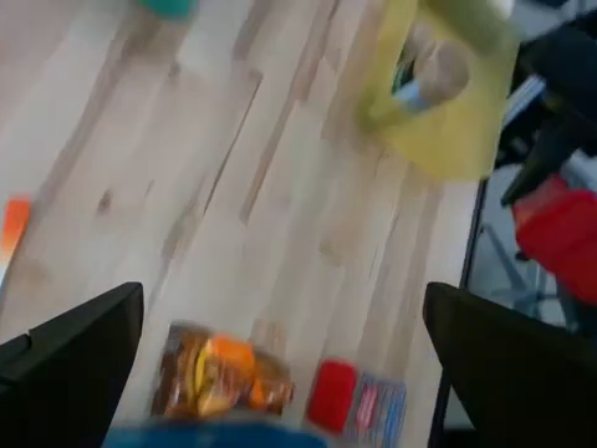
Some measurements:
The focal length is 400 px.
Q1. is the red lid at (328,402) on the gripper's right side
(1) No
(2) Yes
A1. (2)

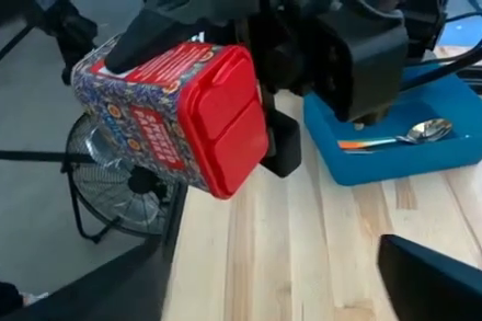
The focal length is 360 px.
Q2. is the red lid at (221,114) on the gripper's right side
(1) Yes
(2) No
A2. (2)

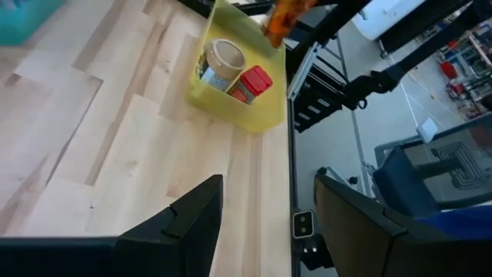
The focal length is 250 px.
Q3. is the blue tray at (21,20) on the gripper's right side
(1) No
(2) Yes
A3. (1)

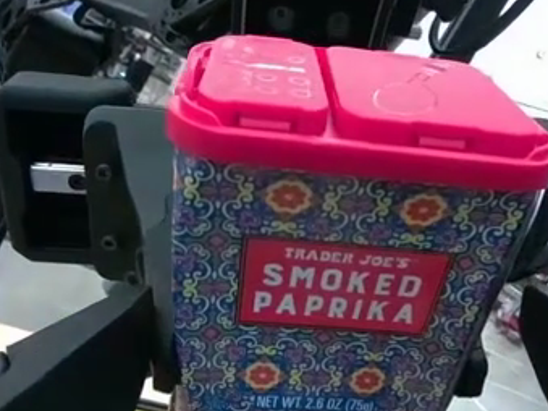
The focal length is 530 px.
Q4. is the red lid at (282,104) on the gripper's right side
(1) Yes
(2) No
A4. (2)

